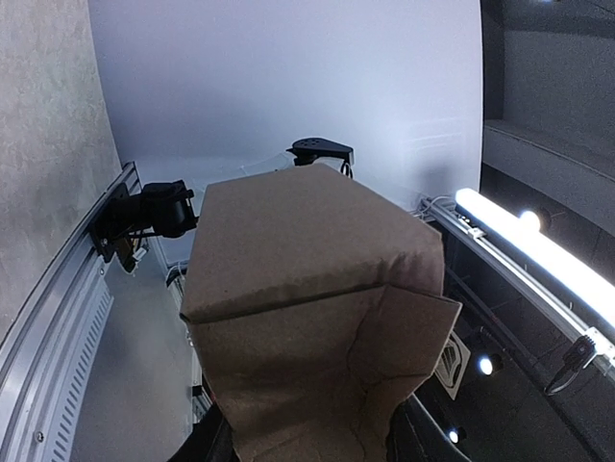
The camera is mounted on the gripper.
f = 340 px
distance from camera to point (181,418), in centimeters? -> approximately 60.0 cm
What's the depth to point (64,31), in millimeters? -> approximately 366 mm
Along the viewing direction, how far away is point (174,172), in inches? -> approximately 28.0 in
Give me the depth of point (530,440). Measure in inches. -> approximately 97.0 in
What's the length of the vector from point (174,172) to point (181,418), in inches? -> approximately 20.9 in
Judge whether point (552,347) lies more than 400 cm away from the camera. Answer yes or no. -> no
